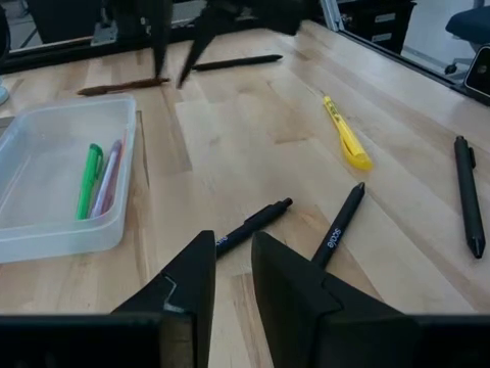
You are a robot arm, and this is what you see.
Input: If this photo were rotated 90 degrees counterclockwise, would the black pen at <463, 152> be above or below the yellow marker at <357, 157>?
Output: Above
Input: In a per-half count of items, which half's total, left or right, does the yellow marker at <357, 157> not add to?
Output: Left
Input: Would choosing the black pen at <463, 152> be an error if the request was for whichever of the black pen at <463, 152> and the lilac pen at <103, 195> is further left in the image?
Output: Yes
Input: Pulling the lilac pen at <103, 195> to centre it in the picture: is the trailing edge its right or left side?
Output: Left
